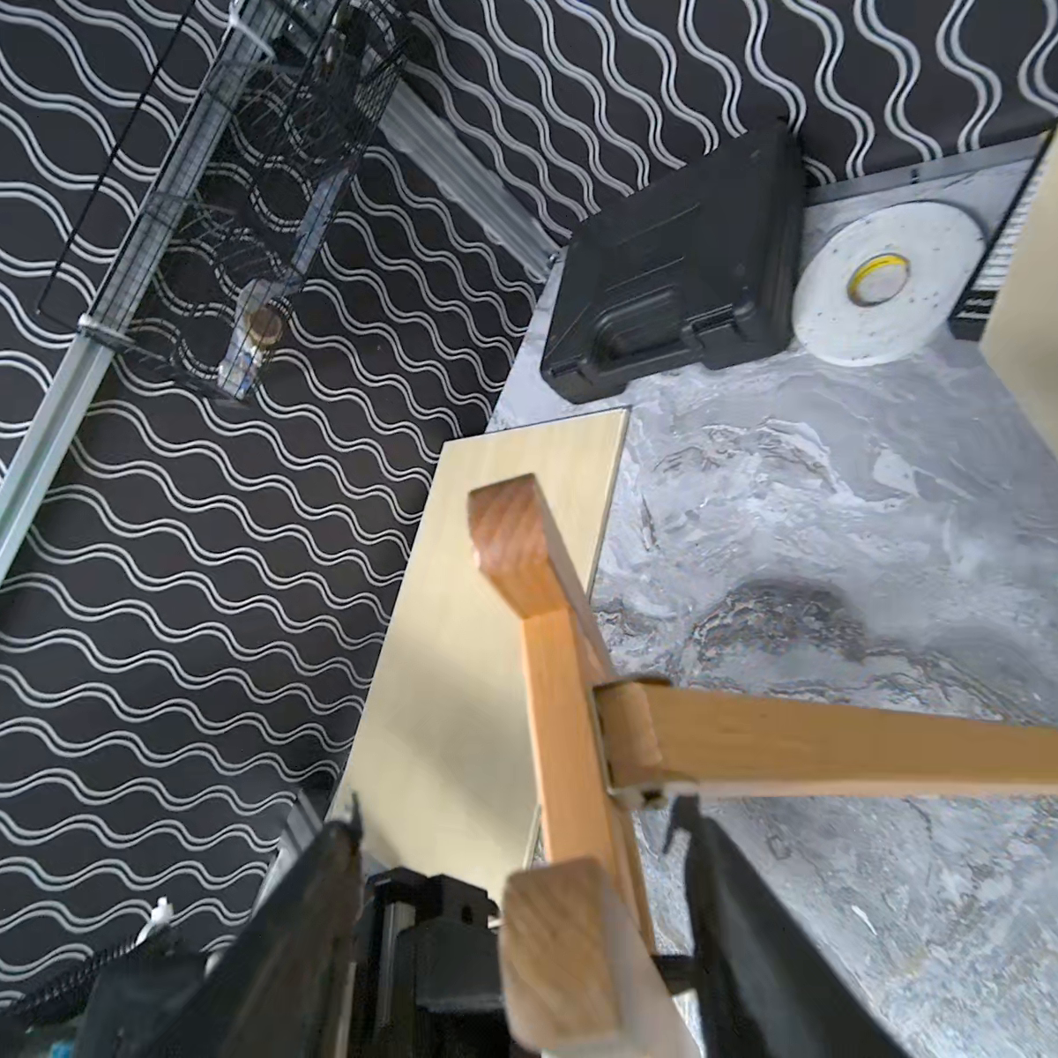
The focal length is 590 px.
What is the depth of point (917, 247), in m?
0.422
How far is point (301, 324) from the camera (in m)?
0.645
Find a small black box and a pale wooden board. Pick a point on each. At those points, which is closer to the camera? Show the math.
Small black box: pixel (681, 262), depth: about 50.6 cm
Pale wooden board: pixel (439, 773), depth: about 57.8 cm
Compare the depths: 50.6 < 57.8
Closer to the camera: small black box
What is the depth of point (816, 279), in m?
0.472
